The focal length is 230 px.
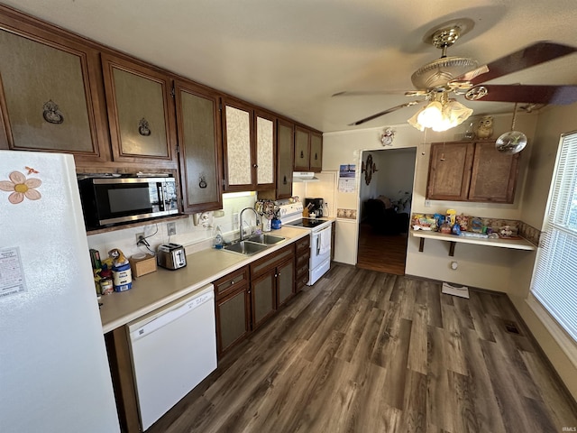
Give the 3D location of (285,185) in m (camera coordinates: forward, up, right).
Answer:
(3.11, 0.42, -0.04)

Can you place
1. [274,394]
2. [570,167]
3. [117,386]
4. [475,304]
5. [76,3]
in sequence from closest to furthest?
1. [76,3]
2. [117,386]
3. [274,394]
4. [570,167]
5. [475,304]

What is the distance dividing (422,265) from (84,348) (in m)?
3.89

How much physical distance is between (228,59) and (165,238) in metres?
1.51

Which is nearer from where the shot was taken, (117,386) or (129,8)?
(129,8)

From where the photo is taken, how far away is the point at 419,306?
9.46 feet

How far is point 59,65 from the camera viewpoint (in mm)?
1185

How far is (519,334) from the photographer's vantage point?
7.77 feet

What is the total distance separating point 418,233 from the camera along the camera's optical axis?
3.15 metres

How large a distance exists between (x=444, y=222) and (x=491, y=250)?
692 mm

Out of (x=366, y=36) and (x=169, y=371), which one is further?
(x=169, y=371)

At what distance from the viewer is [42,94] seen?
1.14 metres

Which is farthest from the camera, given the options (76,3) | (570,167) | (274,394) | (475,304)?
(475,304)

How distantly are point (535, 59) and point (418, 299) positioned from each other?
8.84 ft

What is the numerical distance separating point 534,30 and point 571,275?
1944 millimetres

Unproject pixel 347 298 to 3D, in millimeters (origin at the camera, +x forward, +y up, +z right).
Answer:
(3082, -1094, 792)

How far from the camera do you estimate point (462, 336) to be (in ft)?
7.68

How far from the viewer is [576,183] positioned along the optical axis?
76.0 inches

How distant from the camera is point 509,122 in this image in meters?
2.78

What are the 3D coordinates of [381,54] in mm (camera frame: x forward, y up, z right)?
(1420, 1000, 576)

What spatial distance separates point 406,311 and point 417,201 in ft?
5.22

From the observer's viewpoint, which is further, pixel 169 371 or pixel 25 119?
pixel 169 371

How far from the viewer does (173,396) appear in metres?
1.56
